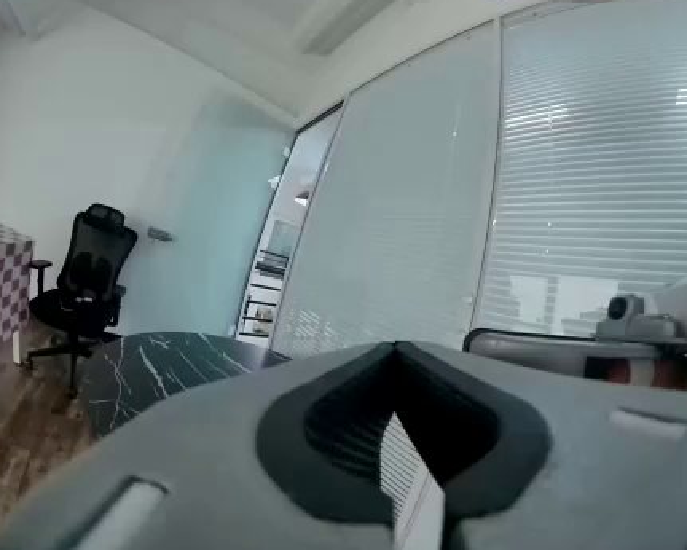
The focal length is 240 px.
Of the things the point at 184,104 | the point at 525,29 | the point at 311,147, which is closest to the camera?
the point at 525,29

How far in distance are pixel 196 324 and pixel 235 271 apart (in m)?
0.576

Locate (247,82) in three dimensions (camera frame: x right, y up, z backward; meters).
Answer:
(-1.045, 1.827, -1.905)

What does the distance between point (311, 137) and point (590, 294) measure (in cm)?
247.6

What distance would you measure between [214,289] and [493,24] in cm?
267.4

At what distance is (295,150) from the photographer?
227.3 centimetres

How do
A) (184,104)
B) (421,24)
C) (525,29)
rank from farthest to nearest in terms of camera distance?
(184,104)
(421,24)
(525,29)

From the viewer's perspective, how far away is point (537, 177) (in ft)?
1.559

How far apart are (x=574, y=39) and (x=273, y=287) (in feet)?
9.802

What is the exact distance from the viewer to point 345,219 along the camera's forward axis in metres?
1.149

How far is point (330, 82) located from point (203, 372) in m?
2.352

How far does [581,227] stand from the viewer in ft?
1.265

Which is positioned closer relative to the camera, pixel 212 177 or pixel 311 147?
pixel 212 177

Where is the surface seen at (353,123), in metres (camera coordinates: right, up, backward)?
(0.028, 0.928, -1.307)

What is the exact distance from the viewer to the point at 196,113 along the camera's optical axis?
1.702 meters

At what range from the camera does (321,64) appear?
2.251 m

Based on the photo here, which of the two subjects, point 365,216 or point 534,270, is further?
point 365,216

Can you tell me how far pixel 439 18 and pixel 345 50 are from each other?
1.414m

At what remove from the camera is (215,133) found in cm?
183.2

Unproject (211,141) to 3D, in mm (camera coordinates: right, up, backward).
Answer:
(-1200, 1095, -1829)

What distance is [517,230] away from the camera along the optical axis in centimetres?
51.7

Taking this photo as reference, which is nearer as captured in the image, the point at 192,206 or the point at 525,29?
the point at 525,29

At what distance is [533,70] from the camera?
0.466 m
